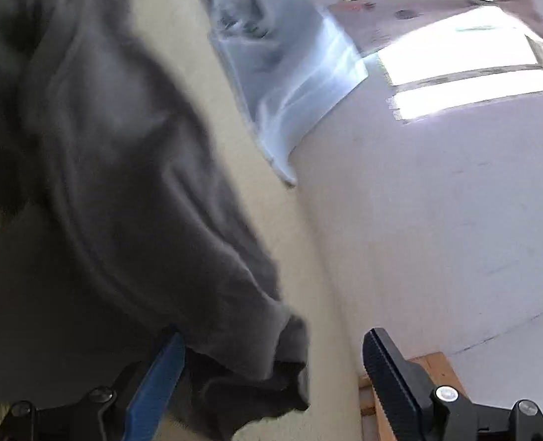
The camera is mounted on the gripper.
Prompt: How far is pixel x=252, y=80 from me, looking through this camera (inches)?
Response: 33.3 in

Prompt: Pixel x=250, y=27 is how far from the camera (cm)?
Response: 91.5 cm

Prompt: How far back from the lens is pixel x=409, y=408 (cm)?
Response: 6.4 cm

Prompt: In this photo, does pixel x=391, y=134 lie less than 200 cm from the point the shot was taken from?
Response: Yes

